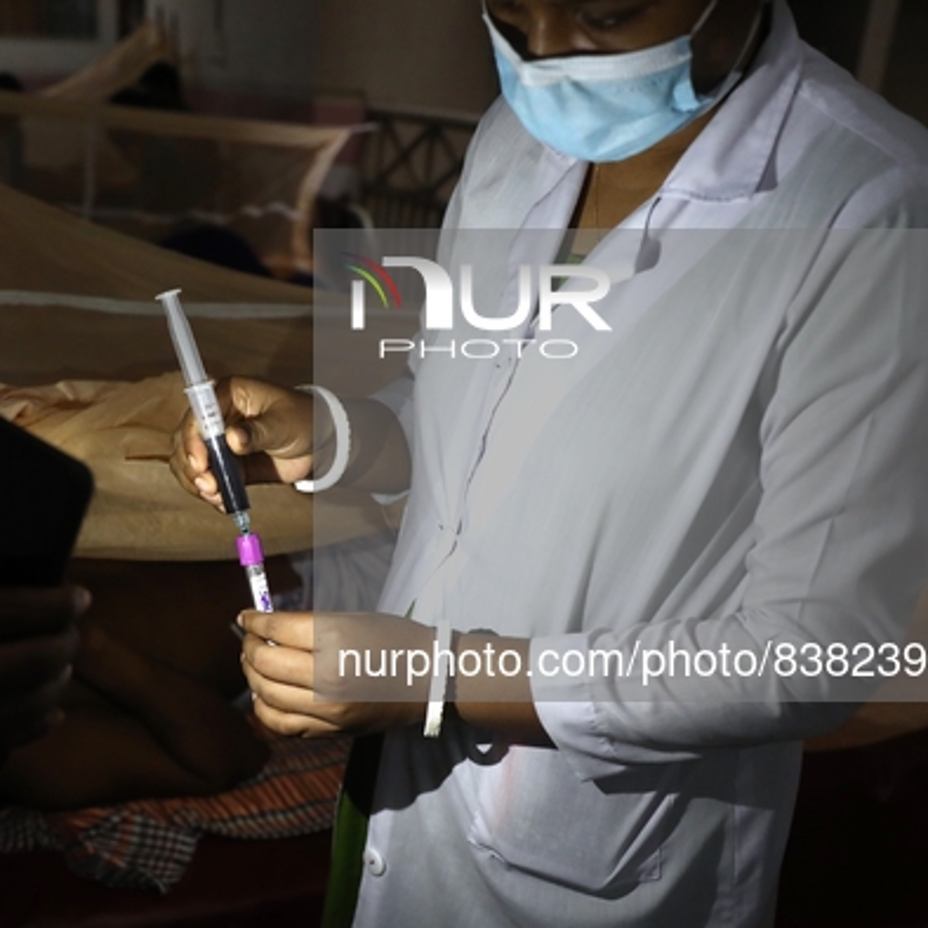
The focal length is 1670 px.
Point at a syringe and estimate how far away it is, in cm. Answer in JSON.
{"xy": [208, 415], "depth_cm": 112.7}
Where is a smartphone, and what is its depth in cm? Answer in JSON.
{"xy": [3, 509], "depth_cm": 94.1}
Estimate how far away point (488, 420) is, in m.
1.131
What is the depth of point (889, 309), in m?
0.963
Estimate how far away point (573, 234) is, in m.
1.176
